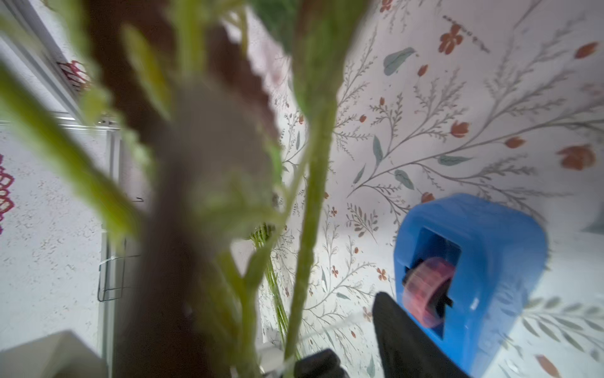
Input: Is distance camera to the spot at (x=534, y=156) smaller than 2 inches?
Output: No
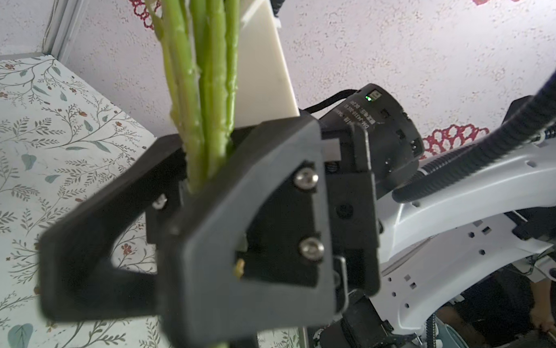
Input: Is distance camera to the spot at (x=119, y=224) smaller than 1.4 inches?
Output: No
